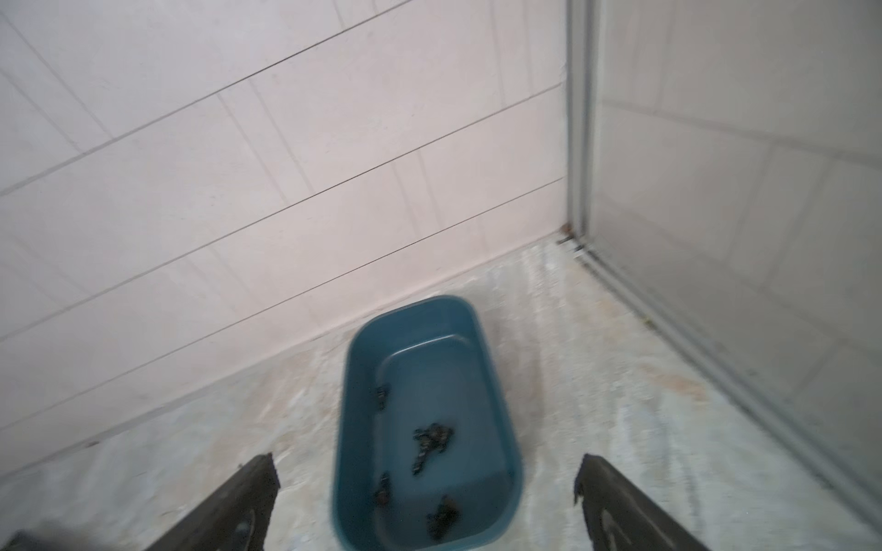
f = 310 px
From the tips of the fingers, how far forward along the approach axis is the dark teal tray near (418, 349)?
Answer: 11.5in.
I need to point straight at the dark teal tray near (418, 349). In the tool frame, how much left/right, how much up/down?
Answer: 0.2in to the left, 6.6in down.
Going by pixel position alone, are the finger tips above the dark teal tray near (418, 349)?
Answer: No.
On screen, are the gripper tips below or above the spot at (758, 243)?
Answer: Below.
